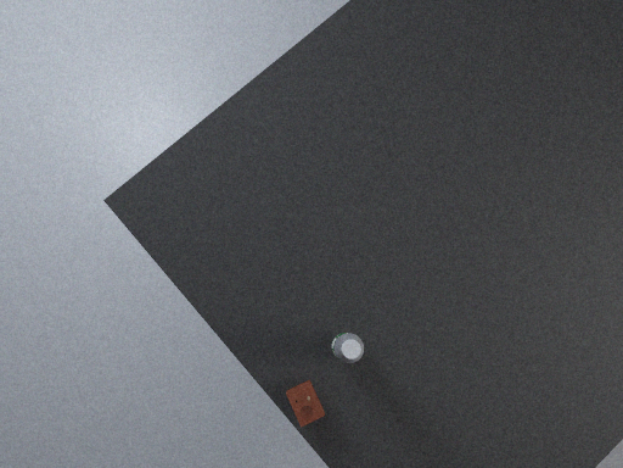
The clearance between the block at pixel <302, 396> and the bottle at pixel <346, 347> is 6.4 cm.
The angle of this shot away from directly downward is 10 deg.
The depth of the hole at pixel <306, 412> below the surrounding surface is 0.5 cm.
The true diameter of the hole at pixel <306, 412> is 2.3 cm.
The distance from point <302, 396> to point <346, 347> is 15.5 cm.
